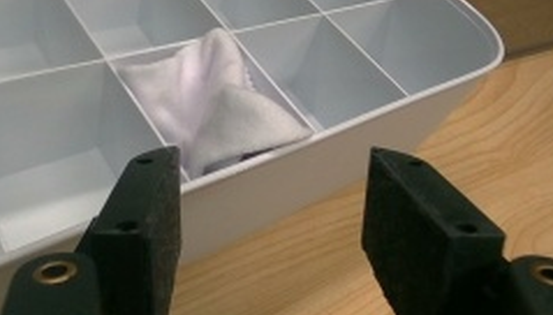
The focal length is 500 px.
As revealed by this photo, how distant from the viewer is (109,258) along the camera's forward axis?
0.238 ft

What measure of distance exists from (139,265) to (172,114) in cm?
15.3

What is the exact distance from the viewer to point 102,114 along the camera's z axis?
22.5 cm

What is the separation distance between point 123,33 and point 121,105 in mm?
110

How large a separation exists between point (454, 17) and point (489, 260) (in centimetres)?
24.0

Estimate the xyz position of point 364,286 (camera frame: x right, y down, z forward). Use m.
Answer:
(0.046, 0.068, 0.272)

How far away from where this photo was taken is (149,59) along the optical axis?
0.222 meters

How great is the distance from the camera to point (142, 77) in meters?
0.219

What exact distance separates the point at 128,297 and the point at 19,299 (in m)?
0.018

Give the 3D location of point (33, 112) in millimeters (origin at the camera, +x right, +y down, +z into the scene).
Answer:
(-103, -19, 203)

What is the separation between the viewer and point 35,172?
22.5 centimetres

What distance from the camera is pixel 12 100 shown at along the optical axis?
7.56 inches

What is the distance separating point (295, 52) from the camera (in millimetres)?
288

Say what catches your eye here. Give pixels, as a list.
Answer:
- white cloth [218, 110]

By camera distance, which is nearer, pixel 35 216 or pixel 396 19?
pixel 35 216

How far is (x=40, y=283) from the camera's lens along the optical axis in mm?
63
